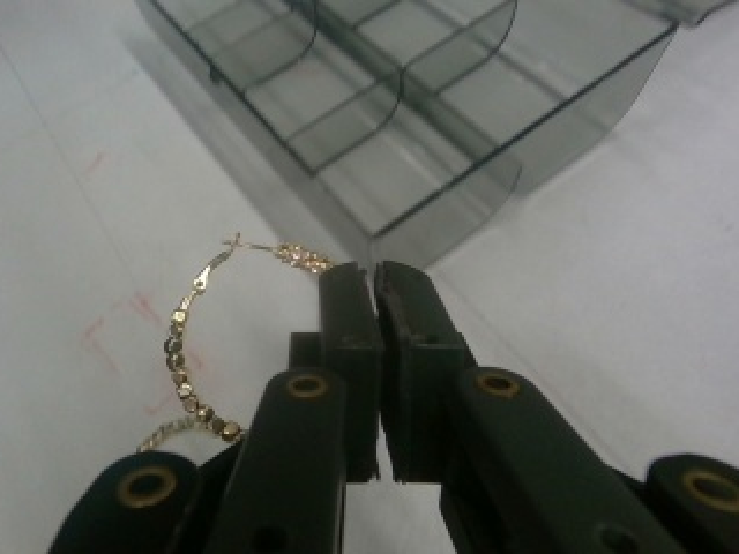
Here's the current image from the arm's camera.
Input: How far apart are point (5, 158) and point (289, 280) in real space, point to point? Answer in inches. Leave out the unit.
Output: 6.0
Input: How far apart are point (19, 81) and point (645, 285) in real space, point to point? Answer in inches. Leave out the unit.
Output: 11.5
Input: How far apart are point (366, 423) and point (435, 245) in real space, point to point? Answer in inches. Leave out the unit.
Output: 3.9
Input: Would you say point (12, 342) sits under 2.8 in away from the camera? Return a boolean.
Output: false
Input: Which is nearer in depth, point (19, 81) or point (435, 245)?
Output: point (435, 245)
